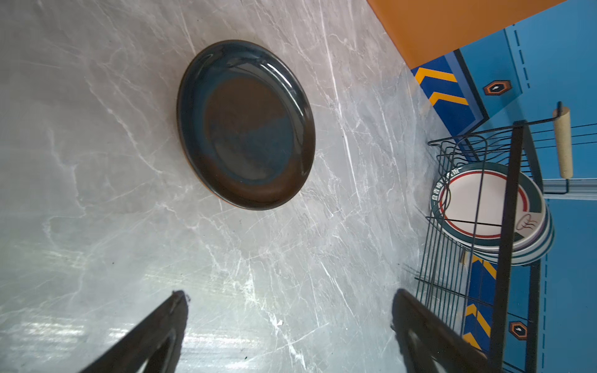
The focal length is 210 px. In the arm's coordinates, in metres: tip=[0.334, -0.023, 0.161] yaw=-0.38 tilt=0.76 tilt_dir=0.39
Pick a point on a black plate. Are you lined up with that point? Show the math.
Black plate: at (243, 110)
Where the gripper would land, going straight down: (206, 239)
Error right in the picture ≈ 0.026 m
Error up in the picture ≈ 0.122 m
Picture right, in the arm's axes = (cos(yaw), sin(yaw)) = (cos(-0.38), sin(-0.38)) = (0.929, -0.371)
Picture up, in the arm's axes = (-sin(yaw), cos(yaw)) = (0.371, 0.929)
Move = error right · picture right + error up · picture up = 0.026 · (0.929, -0.371) + 0.122 · (0.371, 0.929) = (0.069, 0.104) m
Target = tip + move = (0.334, -0.023) + (0.069, 0.104) = (0.403, 0.081) m
Distance to move = √(0.069² + 0.104²) = 0.125 m
Lined up (within 0.02 m)? 0.125 ≥ 0.02, so no
